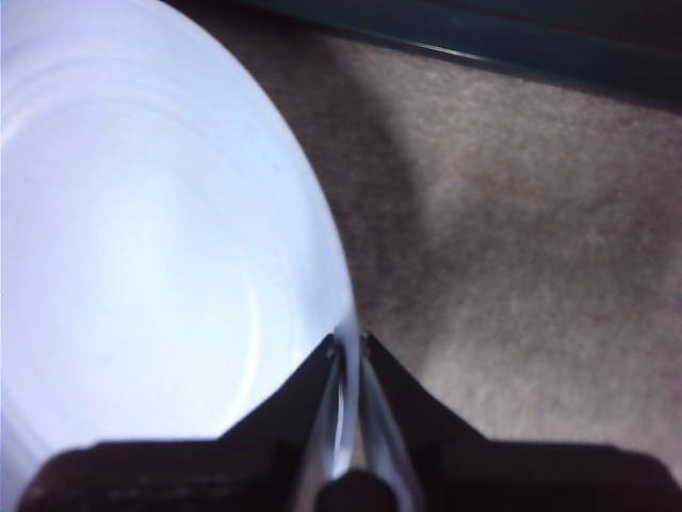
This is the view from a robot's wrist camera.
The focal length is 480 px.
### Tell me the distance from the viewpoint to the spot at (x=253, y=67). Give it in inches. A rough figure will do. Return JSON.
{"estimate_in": 6}

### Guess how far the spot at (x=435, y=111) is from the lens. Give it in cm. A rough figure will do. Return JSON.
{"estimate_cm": 13}

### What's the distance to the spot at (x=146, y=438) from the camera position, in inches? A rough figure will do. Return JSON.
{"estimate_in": 7}

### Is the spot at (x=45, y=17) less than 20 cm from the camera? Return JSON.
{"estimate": true}

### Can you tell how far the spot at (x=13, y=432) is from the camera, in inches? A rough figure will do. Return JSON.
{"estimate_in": 7}

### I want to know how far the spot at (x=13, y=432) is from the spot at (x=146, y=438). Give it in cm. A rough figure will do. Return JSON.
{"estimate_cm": 6}

